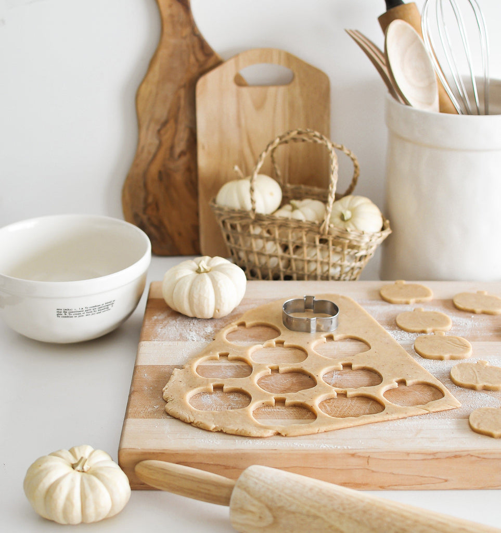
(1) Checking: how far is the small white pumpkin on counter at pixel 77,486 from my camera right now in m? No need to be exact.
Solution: Roughly 0.85 m.
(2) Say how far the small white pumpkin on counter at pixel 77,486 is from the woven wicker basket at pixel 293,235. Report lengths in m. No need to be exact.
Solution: Somewhere around 0.47 m.
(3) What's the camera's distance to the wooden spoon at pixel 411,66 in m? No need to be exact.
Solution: Its depth is about 1.15 m.
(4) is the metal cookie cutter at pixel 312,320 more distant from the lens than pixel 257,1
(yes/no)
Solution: no
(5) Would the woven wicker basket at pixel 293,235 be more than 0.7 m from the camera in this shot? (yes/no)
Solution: yes
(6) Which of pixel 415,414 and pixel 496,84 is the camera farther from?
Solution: Pixel 496,84 is the more distant one.
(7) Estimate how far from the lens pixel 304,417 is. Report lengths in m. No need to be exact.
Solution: Around 0.94 m.
